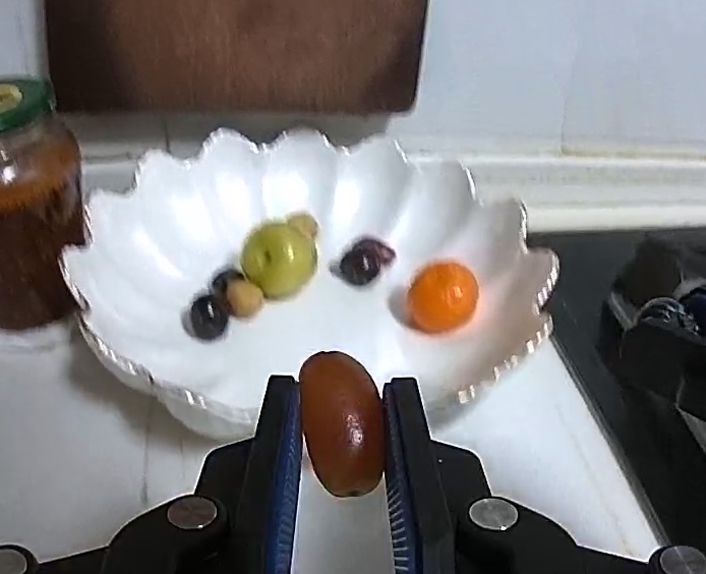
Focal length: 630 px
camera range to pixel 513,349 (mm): 311
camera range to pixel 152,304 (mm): 377
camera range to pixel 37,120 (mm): 310
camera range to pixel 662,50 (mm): 485
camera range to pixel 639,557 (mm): 276
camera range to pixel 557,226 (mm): 519
